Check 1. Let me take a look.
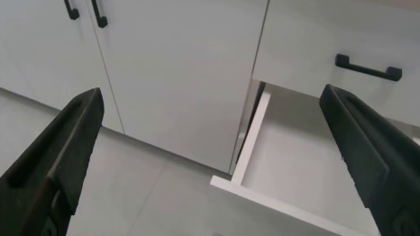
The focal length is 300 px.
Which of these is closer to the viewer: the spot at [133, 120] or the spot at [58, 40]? spot at [58, 40]
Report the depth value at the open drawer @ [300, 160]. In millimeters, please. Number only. 720
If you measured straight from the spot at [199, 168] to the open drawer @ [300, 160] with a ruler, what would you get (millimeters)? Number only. 441
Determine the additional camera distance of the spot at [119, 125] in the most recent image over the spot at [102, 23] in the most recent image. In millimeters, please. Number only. 359
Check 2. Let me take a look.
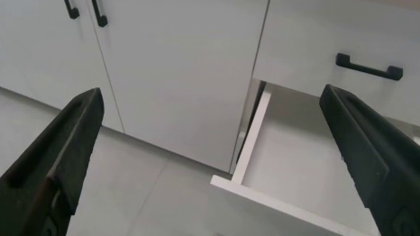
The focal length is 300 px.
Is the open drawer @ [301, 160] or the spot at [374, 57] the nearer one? spot at [374, 57]
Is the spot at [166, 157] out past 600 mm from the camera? yes
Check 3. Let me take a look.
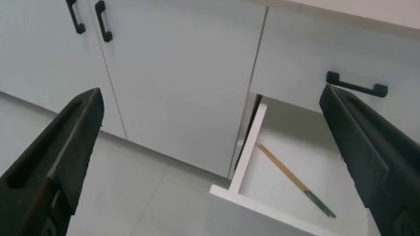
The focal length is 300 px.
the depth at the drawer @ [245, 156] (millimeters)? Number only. 610
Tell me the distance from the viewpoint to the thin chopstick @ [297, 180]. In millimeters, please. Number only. 738
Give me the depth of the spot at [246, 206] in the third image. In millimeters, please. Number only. 519
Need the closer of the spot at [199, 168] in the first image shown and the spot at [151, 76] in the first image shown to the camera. spot at [151, 76] in the first image shown
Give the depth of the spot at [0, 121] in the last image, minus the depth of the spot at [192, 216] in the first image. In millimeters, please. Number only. 195
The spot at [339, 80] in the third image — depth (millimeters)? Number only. 559
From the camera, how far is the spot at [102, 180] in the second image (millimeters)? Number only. 1025
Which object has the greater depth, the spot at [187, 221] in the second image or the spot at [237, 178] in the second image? spot at [187, 221] in the second image
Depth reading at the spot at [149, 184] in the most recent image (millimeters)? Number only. 1079
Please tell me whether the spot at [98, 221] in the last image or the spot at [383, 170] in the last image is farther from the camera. spot at [98, 221] in the last image
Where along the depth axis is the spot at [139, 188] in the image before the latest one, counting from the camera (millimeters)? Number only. 1018
